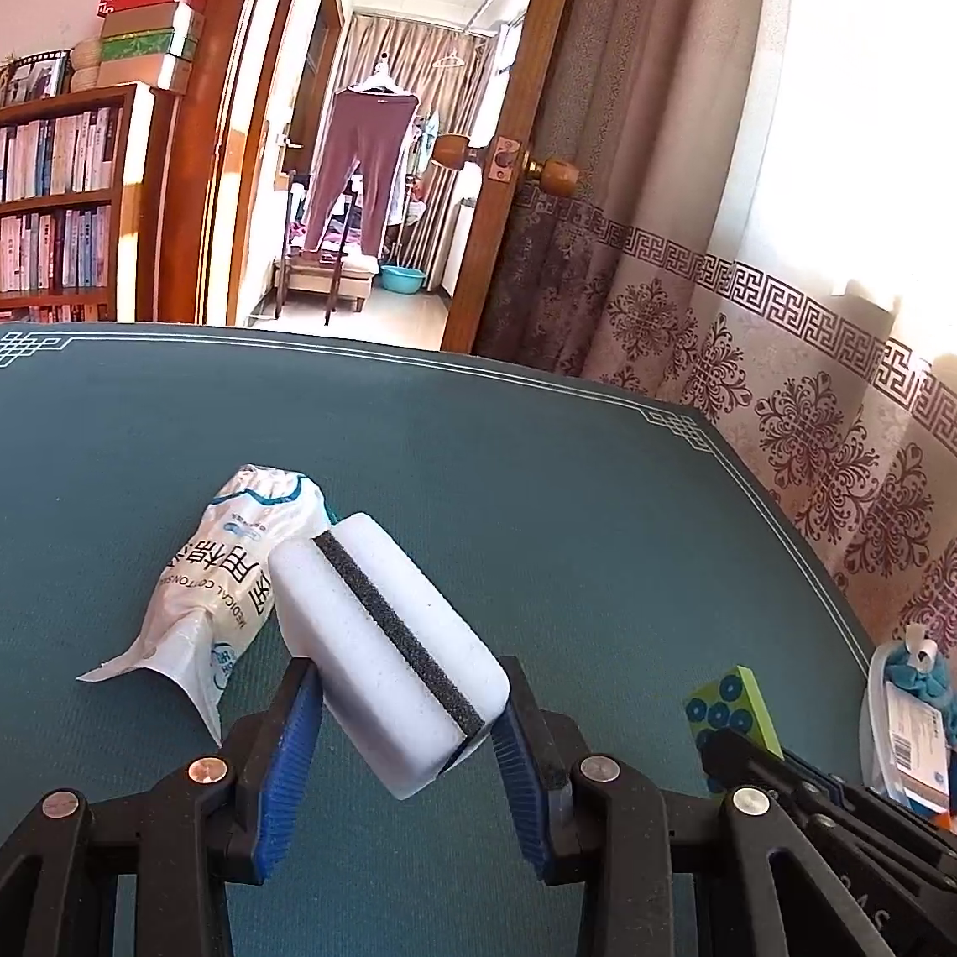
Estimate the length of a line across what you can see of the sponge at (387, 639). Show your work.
Real size ≈ 3.3 cm
Edges: (323, 686), (444, 599)
Size in pixels = √((444 - 323)² + (686 - 599)²) = 149 px
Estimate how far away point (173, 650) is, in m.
0.141
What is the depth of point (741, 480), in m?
0.429
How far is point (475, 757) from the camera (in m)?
0.184
